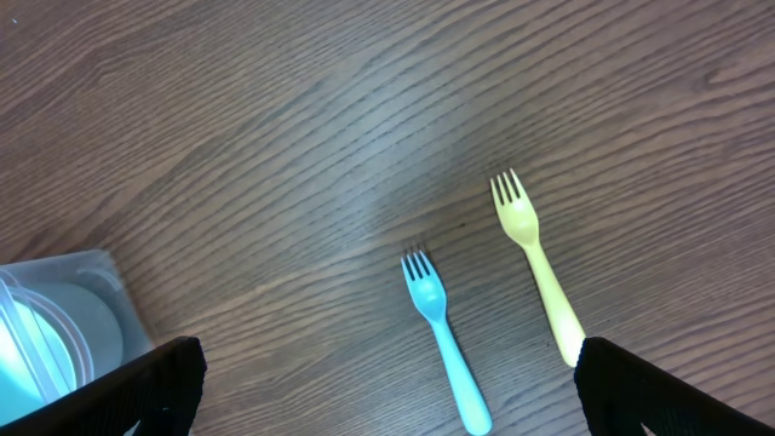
| end effector advance needed to reach the fork @ (424,282) | 18 centimeters |
| the fork @ (424,282) left-right relation to gripper | Right |
